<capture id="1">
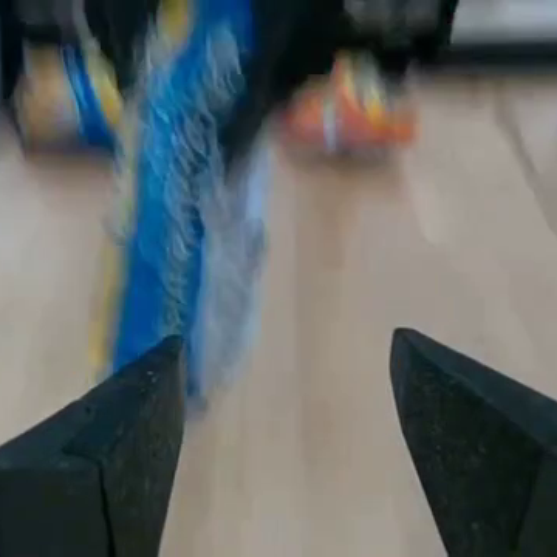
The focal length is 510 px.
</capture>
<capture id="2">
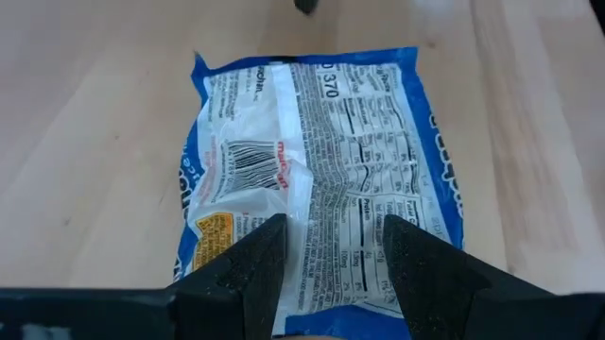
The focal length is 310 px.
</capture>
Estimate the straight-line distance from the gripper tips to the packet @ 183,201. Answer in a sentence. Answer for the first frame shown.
The separation between the fingertips and the packet @ 183,201 measures 6.0 cm.
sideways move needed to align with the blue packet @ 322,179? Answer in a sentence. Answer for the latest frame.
With respect to the gripper tips, the lateral displacement of the blue packet @ 322,179 is 0.4 cm left.
